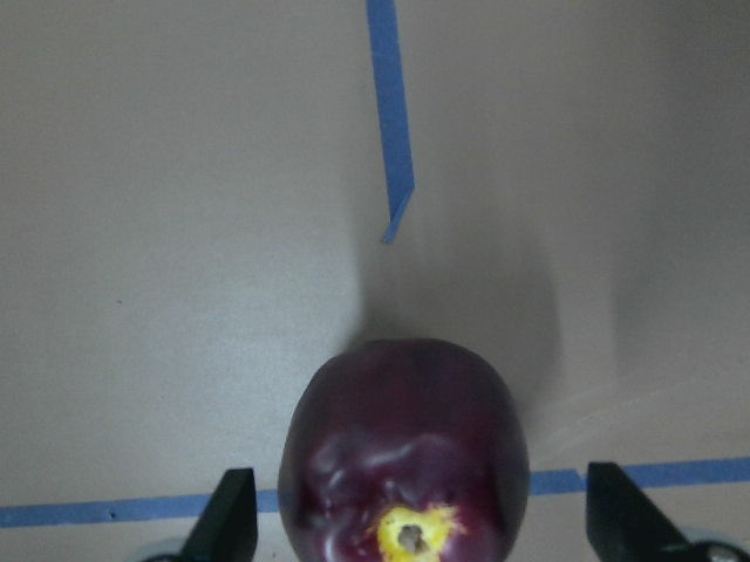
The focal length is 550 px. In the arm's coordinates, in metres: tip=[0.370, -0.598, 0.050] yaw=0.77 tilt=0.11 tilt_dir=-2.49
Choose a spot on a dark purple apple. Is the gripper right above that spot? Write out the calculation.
Dark purple apple: at (404, 463)
Where the gripper would land: (417, 477)
Gap right in the image ~ -0.002 m
Gap up in the image ~ 0.009 m
Image right, in the arm's axes = (cos(yaw), sin(yaw)) = (cos(0.77), sin(0.77)) = (0.718, 0.696)
Image up, in the arm's axes = (-sin(yaw), cos(yaw)) = (-0.696, 0.718)
Move = gap right * image right + gap up * image up = -0.002 * (0.718, 0.696) + 0.009 * (-0.696, 0.718) = (-0.008, 0.005) m
Goal = tip + move = (0.370, -0.598) + (-0.008, 0.005) = (0.362, -0.593) m
Length of the move = sqrt((-0.008)**2 + 0.005**2) = 0.009 m
Lined up (within 0.02 m)? 0.009 < 0.02, so yes
